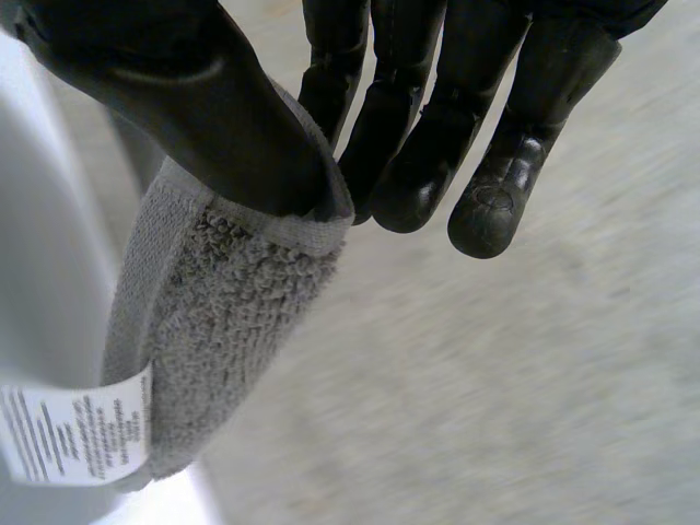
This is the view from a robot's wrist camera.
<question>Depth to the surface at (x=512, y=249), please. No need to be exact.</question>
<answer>56 cm</answer>
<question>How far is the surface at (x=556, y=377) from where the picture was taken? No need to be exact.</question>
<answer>53 cm</answer>
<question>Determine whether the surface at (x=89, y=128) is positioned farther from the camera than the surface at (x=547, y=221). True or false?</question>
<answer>true</answer>
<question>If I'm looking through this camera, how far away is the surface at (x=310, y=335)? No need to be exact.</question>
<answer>58 cm</answer>
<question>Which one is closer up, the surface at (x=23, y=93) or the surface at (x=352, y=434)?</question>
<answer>the surface at (x=352, y=434)</answer>
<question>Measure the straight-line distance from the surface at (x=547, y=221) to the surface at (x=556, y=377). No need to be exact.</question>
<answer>20 cm</answer>
